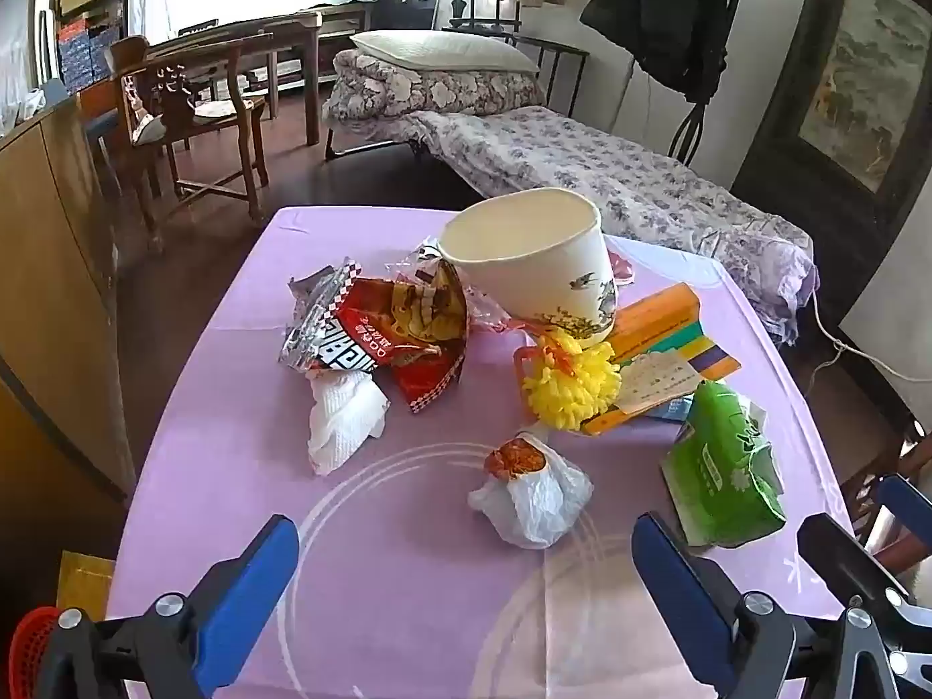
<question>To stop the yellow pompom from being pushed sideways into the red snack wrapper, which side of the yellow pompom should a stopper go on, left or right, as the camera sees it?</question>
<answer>left</answer>
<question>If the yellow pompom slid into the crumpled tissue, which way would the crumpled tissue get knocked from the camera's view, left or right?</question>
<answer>left</answer>
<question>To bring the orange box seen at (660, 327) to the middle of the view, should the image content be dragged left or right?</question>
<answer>left</answer>
